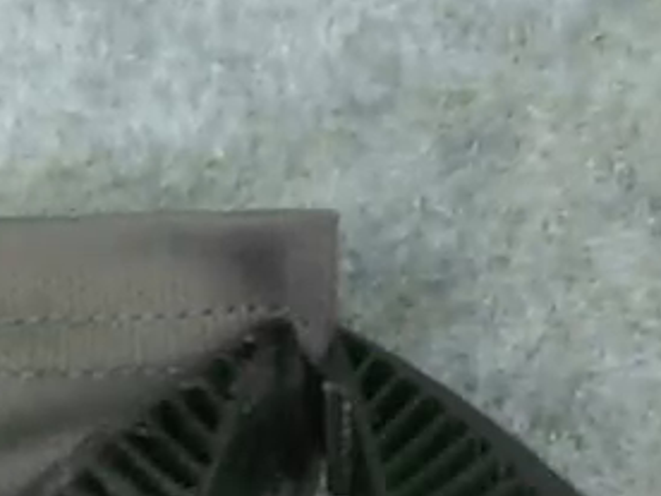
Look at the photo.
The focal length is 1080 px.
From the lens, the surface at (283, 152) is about 13.8cm away.
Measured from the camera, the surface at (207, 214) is 13.7cm away.
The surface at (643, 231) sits 14.3cm from the camera.
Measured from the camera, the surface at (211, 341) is 13.7cm away.
